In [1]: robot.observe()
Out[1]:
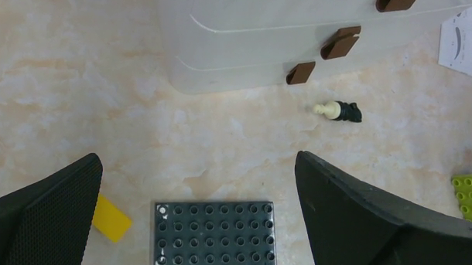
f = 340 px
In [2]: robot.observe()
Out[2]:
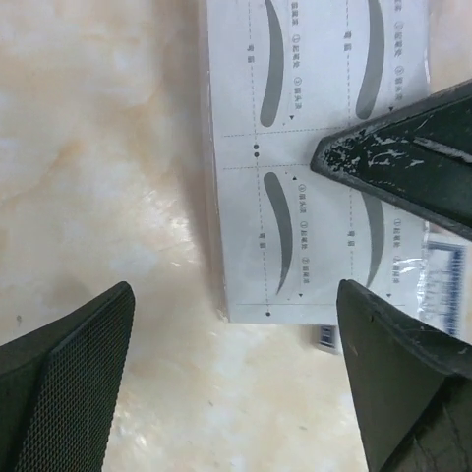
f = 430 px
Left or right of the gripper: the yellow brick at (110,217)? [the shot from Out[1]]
left
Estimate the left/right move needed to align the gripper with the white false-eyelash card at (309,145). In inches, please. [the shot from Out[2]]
right 1.1 in
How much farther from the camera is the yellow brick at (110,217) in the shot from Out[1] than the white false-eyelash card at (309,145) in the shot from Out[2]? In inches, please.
6.0 in
